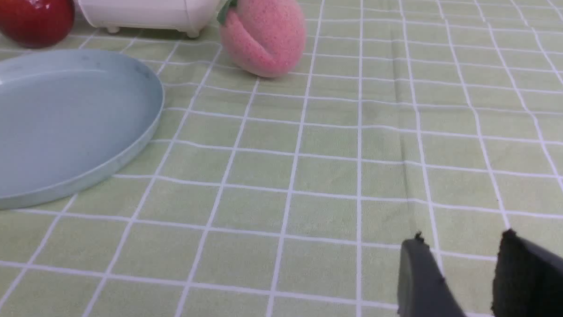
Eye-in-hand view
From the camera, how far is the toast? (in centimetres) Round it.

Can't see any toast.

What distance separates point (272, 214) from the peach at pixel (261, 32)? (in centimetres) Round it.

16 cm.

